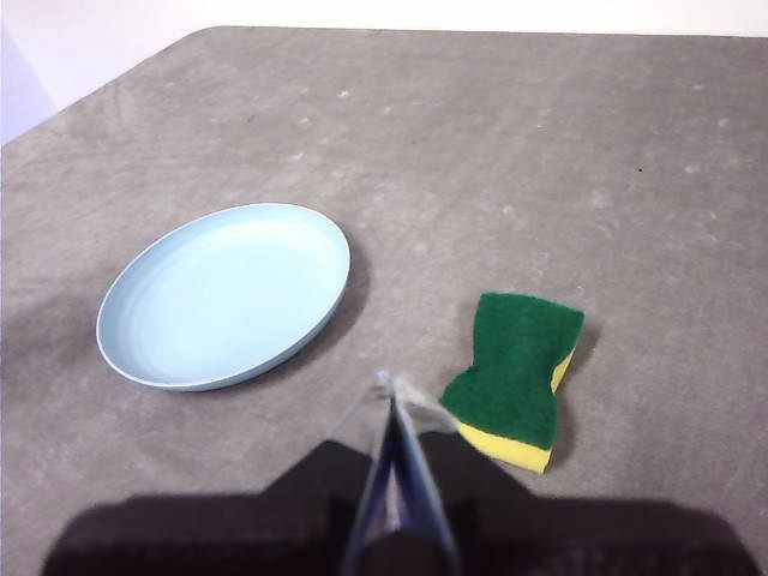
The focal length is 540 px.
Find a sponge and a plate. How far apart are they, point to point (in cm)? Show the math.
Sponge: pixel (502, 402), depth ≈ 30.4 cm
Plate: pixel (238, 287), depth ≈ 45.4 cm
Gap across the image ≈ 20.2 cm
Depth gap = 45.4 - 30.4 = 15.0 cm
Straight-line distance = sqrt(gap across the image^2 + depth gap^2) = sqrt(20.2^2 + 15.0^2) = 25.2 cm
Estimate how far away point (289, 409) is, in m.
0.366
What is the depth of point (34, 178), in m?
0.678
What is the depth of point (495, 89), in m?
0.637
